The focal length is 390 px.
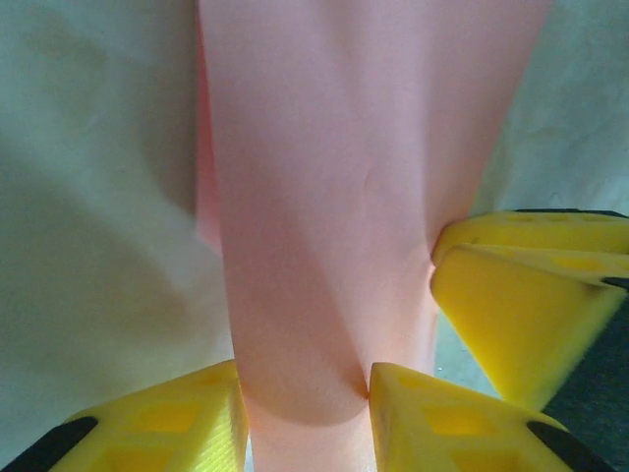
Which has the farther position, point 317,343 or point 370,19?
point 317,343

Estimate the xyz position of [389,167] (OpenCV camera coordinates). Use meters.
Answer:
(0.021, -0.019, 0.100)

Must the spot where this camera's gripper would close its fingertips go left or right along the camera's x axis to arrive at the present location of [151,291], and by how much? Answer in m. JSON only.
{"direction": "left", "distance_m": 0.031}

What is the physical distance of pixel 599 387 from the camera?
0.08 m

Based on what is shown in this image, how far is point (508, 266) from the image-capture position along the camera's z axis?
0.289 ft

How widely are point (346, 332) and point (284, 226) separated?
0.142 ft

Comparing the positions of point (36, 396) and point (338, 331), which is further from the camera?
point (338, 331)

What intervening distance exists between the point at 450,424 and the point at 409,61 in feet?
0.26

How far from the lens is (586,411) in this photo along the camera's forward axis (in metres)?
0.08

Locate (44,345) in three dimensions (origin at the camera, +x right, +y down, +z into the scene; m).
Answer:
(-0.046, 0.019, 0.067)

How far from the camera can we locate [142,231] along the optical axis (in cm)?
7.0

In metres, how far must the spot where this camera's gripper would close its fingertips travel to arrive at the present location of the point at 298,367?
0.01

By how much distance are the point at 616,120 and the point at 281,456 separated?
0.678 feet

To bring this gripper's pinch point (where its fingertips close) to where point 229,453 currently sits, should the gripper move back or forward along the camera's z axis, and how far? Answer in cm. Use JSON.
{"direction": "back", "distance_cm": 2.2}

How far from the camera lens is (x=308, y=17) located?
71 mm

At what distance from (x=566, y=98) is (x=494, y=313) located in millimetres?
102

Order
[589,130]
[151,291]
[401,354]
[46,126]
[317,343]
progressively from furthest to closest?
[589,130] → [401,354] → [317,343] → [151,291] → [46,126]

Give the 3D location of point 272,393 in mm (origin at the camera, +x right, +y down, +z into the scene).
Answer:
(-10, 42, 104)

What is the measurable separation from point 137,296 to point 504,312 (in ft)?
0.26

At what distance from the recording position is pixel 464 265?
0.323 feet

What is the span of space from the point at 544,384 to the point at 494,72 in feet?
0.28

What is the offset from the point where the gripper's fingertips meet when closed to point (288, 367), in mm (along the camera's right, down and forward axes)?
(-6, 0, 9)

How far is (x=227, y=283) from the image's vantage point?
0.279 ft

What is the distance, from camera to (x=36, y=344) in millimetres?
66

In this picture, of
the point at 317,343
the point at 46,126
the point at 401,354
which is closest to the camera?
the point at 46,126

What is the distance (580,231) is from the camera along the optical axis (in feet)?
0.40
